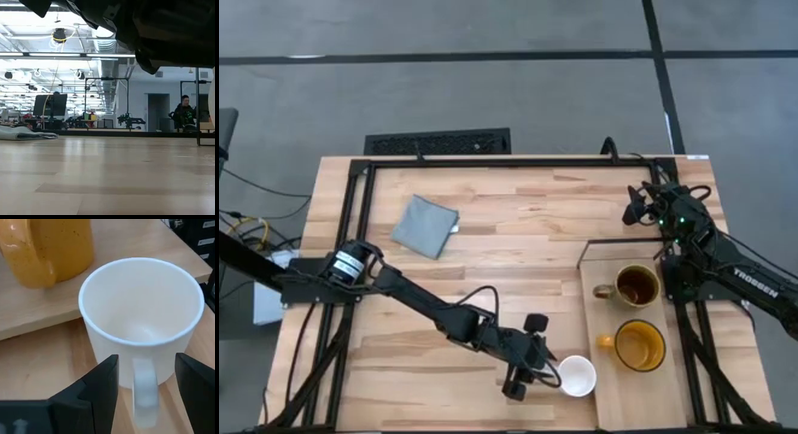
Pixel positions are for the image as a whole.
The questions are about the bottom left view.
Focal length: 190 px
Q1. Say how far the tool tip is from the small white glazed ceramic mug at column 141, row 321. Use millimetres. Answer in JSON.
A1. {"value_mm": 77}

